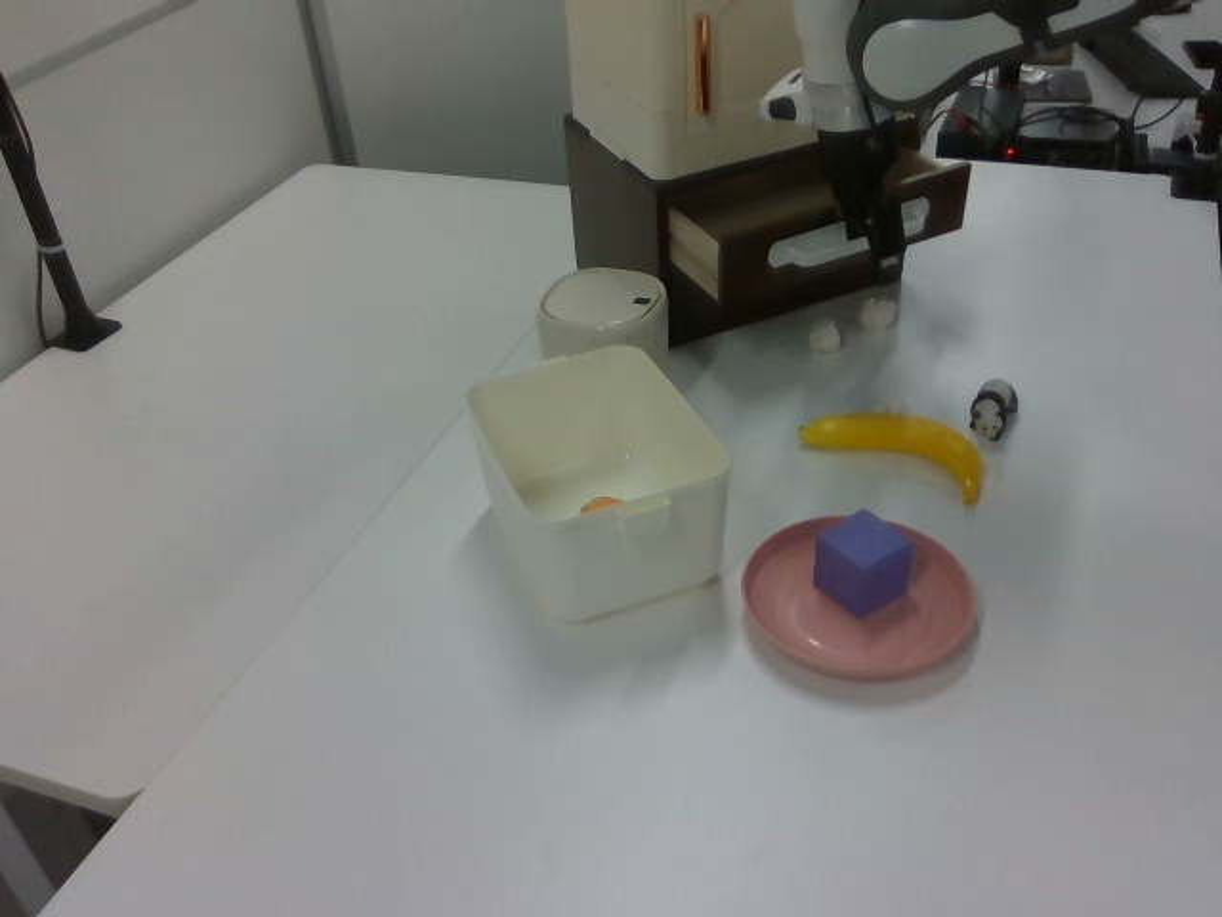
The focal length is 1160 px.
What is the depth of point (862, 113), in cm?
107.0
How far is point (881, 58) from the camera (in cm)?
93.0
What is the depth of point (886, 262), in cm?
115.7
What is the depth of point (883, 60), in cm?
93.0
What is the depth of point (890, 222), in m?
1.120
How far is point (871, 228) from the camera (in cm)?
114.9
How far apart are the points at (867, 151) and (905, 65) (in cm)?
17.8
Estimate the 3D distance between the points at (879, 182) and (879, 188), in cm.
0.6
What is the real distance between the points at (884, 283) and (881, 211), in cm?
9.1
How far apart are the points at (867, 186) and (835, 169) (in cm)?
3.5
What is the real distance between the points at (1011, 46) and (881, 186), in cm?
23.6
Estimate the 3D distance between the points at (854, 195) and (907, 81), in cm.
22.1
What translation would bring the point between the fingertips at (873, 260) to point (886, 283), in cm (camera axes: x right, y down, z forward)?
0.3, 3.1, -4.6
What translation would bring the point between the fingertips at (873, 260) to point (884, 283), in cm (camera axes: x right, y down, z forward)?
0.1, 3.1, -4.6
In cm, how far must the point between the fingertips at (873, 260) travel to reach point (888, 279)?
5.7
